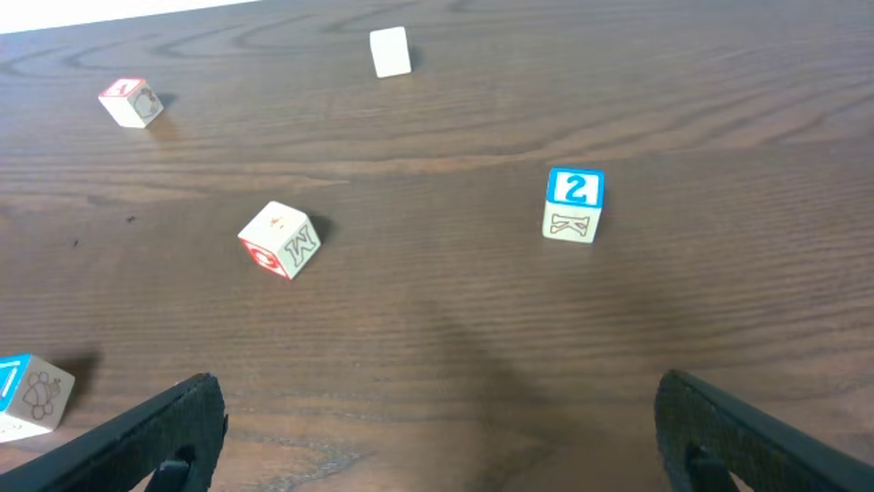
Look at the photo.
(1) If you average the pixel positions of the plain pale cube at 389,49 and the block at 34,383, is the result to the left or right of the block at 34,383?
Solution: right
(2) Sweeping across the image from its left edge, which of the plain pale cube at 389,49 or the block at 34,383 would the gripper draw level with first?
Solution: the block
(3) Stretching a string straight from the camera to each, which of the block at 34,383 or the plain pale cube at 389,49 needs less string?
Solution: the block
